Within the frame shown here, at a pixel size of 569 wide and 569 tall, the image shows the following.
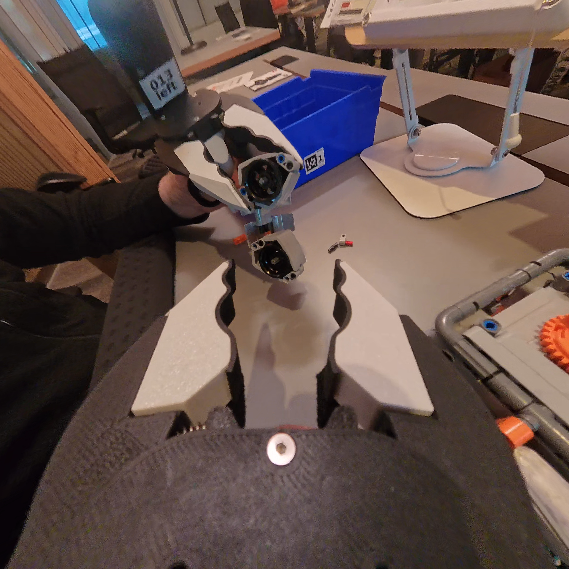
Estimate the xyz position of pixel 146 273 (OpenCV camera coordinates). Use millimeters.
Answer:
(-206, -16, 356)

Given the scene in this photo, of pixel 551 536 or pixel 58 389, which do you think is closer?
pixel 551 536

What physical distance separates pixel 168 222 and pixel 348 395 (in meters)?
0.411

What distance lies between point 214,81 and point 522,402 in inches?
70.27

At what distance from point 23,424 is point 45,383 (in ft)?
0.141

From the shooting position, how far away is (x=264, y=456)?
0.048 m

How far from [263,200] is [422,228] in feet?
0.735

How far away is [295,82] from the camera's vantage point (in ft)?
1.622

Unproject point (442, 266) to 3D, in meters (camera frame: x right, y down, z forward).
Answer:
(0.175, -0.020, 0.263)

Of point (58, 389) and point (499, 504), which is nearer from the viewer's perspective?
point (499, 504)

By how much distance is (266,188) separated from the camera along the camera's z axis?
0.616 feet

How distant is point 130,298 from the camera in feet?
1.085

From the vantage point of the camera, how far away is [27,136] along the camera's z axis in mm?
490

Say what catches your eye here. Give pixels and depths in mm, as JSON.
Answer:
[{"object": "grey table", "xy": [400, 246], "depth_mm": 295}]

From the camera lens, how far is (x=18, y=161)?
0.514 metres

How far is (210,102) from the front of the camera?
0.758 feet

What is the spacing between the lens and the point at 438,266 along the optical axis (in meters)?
0.265

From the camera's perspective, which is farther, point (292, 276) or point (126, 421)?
point (292, 276)
